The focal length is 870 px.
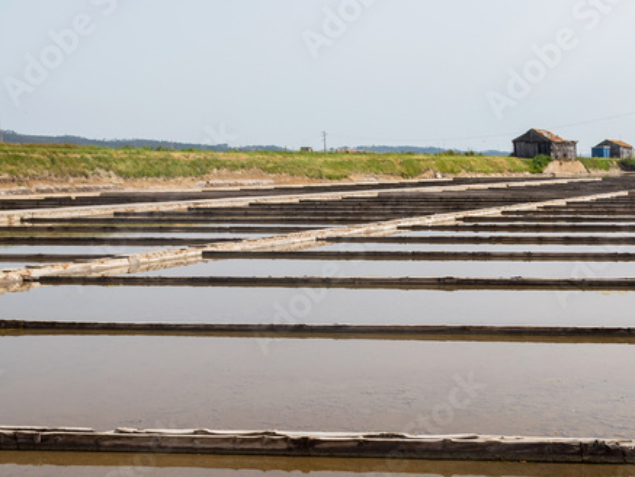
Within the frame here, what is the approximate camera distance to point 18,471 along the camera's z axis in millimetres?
3236

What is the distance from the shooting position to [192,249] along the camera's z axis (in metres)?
9.70

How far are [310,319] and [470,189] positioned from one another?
63.2 ft

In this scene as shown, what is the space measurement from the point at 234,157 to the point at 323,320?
29744mm

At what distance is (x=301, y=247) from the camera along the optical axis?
10419mm

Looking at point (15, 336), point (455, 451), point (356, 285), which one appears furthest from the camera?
point (356, 285)

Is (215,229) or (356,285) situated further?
(215,229)

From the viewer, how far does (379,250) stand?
9825mm

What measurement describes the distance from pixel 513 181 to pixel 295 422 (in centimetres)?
3303

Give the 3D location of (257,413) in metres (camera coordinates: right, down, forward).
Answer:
(-0.25, 0.75, 3.81)

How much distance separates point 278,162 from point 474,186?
1101cm

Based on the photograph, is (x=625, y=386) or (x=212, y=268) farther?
(x=212, y=268)

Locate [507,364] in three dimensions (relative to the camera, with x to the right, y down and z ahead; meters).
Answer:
(1.01, 0.67, 4.50)

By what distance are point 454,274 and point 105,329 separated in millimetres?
3576

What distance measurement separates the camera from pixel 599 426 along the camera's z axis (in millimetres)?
3325

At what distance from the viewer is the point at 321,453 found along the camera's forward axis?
3133 mm

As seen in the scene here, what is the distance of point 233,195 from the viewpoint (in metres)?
22.6

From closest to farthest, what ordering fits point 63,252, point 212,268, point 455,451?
point 455,451 < point 212,268 < point 63,252

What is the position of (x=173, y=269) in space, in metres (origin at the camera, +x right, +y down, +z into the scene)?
(-1.35, 0.31, 8.76)

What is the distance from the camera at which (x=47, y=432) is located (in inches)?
134

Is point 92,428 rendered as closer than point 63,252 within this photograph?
Yes

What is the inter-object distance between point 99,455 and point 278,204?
1495cm

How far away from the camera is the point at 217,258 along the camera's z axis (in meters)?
9.69
